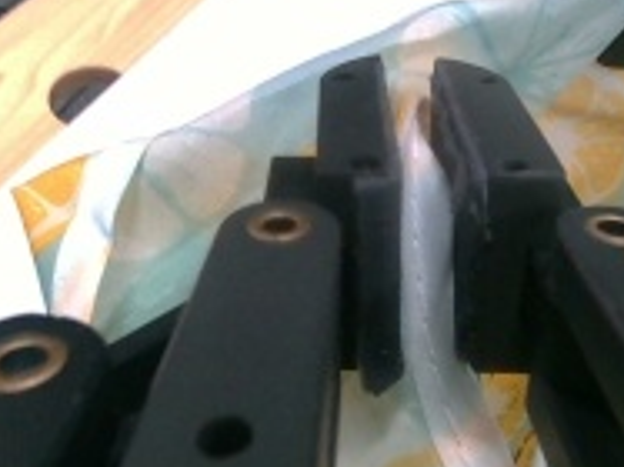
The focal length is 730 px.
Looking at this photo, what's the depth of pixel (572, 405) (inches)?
It's 2.8 inches away.

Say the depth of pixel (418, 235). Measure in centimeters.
Somewhere near 8.5 centimeters.

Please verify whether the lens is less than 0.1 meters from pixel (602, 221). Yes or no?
yes

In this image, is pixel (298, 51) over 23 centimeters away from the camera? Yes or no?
yes

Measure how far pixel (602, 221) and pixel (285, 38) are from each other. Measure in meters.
approx 0.406 meters

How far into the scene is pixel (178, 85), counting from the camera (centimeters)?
Close to 42.4 centimeters.

